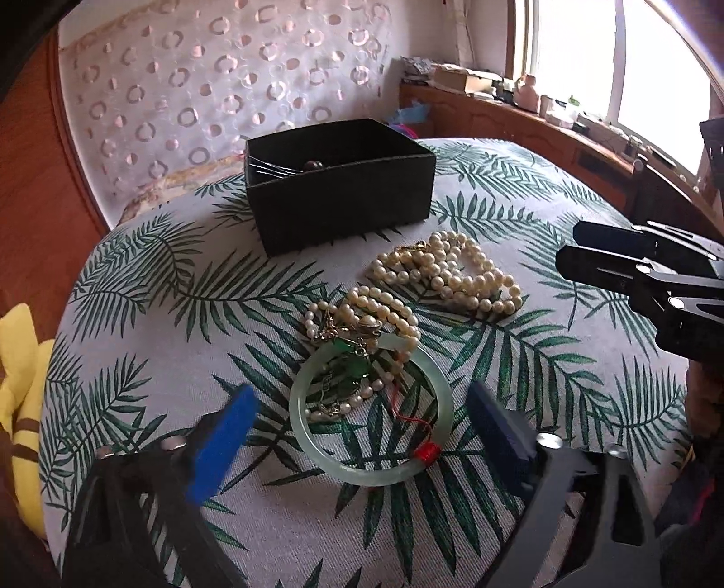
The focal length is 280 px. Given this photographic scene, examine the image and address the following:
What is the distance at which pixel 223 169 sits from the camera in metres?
1.048

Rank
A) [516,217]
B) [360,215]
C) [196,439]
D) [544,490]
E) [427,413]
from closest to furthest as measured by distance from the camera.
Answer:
1. [544,490]
2. [196,439]
3. [427,413]
4. [360,215]
5. [516,217]

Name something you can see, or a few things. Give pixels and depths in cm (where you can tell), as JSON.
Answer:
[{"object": "black box", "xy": [344, 199], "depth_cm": 17.1}, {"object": "larger pearl necklace", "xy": [448, 272]}, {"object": "pale green jade bangle", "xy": [317, 455]}, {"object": "yellow soft toy", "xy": [18, 385]}]

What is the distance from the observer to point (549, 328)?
0.142 m

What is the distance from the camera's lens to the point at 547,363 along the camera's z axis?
0.127m

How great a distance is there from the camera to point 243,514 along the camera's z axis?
8.7 cm

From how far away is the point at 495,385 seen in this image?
0.404ft

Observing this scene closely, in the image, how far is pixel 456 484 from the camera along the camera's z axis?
0.095m

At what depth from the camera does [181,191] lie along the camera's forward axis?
92.8 centimetres

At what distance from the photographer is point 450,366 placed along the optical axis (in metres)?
0.132

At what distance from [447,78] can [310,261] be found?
6.306 ft

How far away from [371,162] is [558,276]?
0.157 meters

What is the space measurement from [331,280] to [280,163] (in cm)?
15.4

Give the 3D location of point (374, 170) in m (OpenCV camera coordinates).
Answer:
(0.008, -0.087, 0.161)

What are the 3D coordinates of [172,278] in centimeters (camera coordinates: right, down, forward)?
(-14.7, -2.3, 18.0)

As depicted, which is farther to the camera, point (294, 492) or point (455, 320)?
point (455, 320)

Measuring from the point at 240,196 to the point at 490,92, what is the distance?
184.5cm

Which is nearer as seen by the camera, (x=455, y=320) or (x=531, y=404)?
(x=531, y=404)
